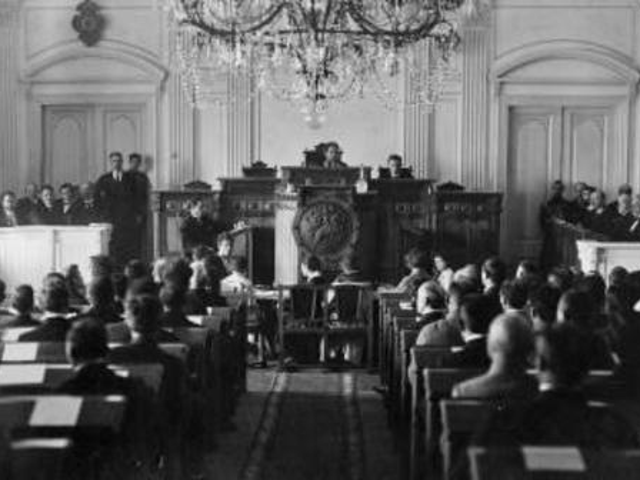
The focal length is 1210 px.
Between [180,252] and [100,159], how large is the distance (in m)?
2.96

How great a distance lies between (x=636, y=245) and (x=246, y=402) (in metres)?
4.54

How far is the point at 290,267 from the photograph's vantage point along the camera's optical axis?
1322 cm

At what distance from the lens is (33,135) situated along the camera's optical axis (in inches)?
663

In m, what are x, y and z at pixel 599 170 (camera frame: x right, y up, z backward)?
(3.90, 0.97, -16.93)

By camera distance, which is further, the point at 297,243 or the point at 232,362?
the point at 297,243

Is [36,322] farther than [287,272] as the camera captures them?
No

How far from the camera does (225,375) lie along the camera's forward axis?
851 cm

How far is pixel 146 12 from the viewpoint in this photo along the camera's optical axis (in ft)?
54.7

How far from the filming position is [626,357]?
5.25m

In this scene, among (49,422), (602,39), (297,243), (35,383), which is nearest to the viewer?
(49,422)

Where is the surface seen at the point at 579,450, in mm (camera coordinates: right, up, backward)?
(837, -681, -3914)

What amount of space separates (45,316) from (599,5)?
11.4 m

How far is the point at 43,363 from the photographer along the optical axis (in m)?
5.97

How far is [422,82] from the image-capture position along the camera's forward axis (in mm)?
16128

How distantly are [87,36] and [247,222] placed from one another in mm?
3930

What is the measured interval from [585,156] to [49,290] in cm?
1143

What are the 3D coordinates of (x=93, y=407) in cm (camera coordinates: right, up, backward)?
(-84, -63, -451)

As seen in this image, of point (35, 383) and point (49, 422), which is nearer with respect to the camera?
point (49, 422)

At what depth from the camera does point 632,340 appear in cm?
522

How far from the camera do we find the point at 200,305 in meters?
8.59

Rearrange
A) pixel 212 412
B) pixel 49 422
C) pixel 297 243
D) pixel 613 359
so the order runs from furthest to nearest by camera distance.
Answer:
pixel 297 243 > pixel 212 412 > pixel 613 359 > pixel 49 422

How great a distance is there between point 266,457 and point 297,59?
4270mm
